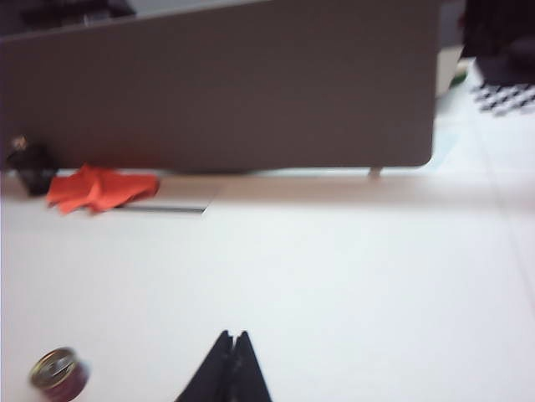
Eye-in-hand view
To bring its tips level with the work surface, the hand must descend 32.4cm.
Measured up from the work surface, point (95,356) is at 0.0cm.
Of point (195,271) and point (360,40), point (360,40) is higher.
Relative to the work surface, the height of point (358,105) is 15.4cm.
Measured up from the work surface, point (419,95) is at 16.6cm.
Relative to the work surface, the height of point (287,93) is 18.6cm.
